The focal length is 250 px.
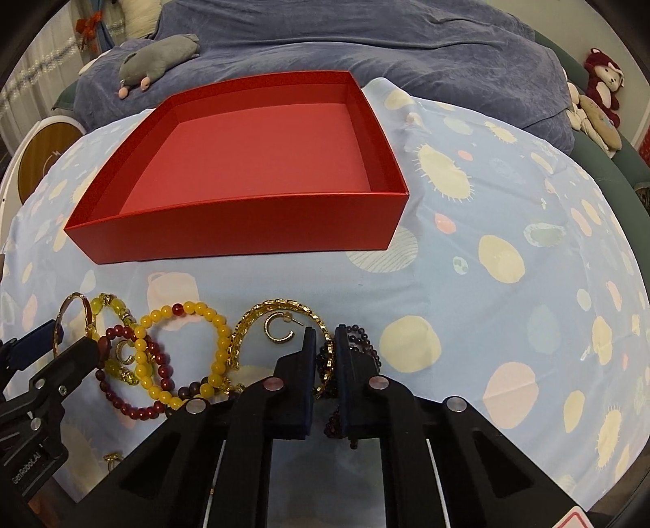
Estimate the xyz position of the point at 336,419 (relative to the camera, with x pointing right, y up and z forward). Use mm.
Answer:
(5, -72, 110)

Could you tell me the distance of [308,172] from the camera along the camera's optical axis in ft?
0.652

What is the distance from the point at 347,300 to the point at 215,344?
8.0cm

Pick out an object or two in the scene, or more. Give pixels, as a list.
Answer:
- gold chain bracelet (280, 317)

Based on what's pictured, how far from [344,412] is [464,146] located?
1.009 ft

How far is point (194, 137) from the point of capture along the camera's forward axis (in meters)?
0.238

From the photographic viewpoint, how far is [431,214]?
0.172 metres

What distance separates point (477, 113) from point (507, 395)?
0.430 m

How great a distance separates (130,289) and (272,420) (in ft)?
0.498

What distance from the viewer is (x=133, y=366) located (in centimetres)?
11.7

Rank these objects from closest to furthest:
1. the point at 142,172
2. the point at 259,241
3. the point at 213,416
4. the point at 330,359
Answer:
the point at 213,416 < the point at 330,359 < the point at 259,241 < the point at 142,172

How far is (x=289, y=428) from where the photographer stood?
0.064m

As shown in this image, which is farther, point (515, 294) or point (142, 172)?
point (142, 172)

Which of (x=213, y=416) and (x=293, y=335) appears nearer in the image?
(x=213, y=416)

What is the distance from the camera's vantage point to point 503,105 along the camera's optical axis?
57.5 centimetres

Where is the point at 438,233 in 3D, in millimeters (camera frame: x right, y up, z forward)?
(80, 28, 166)

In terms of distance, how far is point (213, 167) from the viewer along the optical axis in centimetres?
20.6

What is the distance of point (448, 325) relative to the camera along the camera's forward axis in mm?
137
